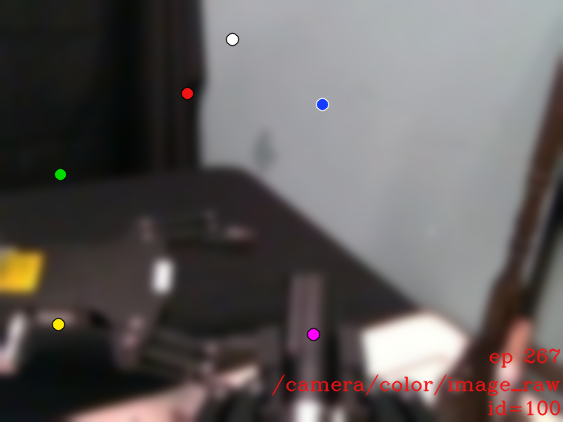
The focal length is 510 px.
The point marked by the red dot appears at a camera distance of 906 mm.
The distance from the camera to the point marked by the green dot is 896 mm.
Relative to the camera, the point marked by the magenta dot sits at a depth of 165 mm.
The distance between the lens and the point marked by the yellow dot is 280 mm.
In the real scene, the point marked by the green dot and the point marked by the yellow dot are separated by 684 mm, point to point.
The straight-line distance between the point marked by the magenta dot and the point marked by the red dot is 803 mm.
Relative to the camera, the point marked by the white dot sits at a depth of 789 mm.
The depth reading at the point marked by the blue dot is 604 mm.
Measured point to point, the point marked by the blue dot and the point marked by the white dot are 266 mm apart.
